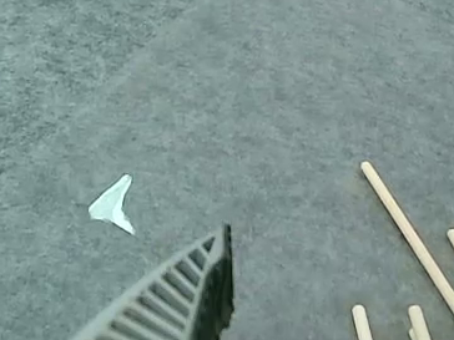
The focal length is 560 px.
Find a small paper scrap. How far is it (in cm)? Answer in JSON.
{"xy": [114, 204], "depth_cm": 24.9}
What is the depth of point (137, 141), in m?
0.273
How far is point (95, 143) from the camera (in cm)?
26.7
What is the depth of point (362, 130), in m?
0.309
